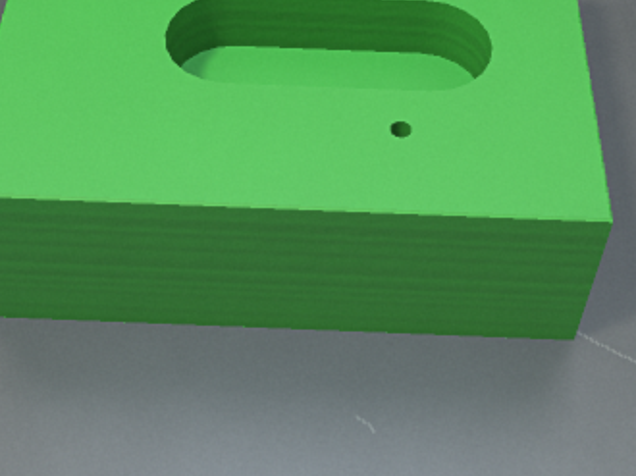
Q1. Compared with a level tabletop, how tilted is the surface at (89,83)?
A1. 0°

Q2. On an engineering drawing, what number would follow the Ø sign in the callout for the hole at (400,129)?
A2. 4 millimeters

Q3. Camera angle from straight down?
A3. 37°

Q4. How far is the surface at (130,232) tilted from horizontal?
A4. 90°

